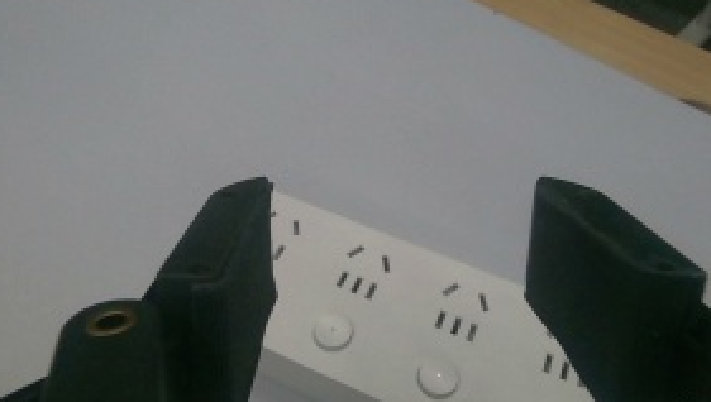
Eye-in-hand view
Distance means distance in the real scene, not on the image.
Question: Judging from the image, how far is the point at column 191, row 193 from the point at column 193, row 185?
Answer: roughly 5 mm

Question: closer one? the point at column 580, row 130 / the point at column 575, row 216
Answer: the point at column 575, row 216

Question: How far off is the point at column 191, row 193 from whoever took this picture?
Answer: roughly 281 mm

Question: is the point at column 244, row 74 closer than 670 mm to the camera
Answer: yes

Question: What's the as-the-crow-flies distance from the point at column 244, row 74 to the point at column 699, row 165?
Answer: roughly 270 mm

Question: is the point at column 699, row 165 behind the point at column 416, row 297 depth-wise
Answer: yes

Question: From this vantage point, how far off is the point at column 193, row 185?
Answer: roughly 284 mm

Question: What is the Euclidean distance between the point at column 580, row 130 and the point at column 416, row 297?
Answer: roughly 171 mm

